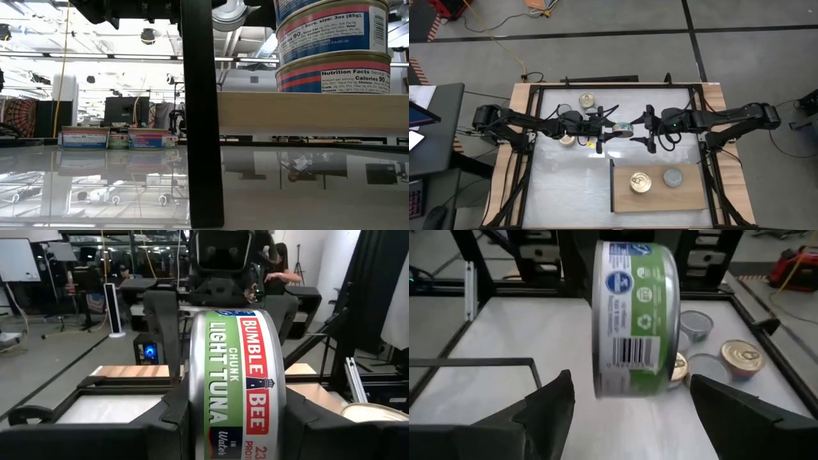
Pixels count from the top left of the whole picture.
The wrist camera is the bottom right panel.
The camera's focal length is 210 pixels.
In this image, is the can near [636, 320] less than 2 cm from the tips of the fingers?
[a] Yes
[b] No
b

